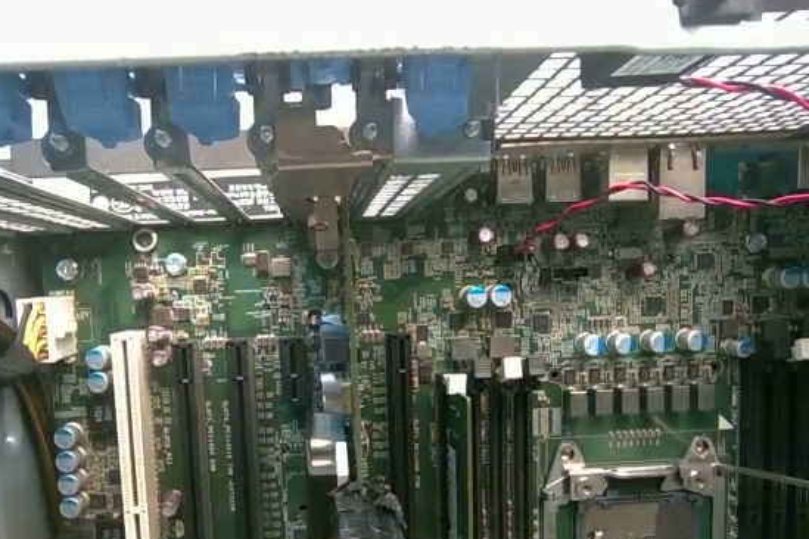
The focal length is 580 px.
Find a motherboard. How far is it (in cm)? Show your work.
Position in the image: (529, 388)
Edge pixels: (71, 363), (739, 398)
Size in pixels = √((739 - 71)² + (398 - 363)²) = 669 px
True size ≈ 26.7 cm
Distance from the camera = focal length · true size / size in pixels = 580 · 26.7 / 669 = 23.1 cm
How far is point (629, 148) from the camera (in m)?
0.193
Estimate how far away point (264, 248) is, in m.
0.224
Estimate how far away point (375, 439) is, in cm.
23.0
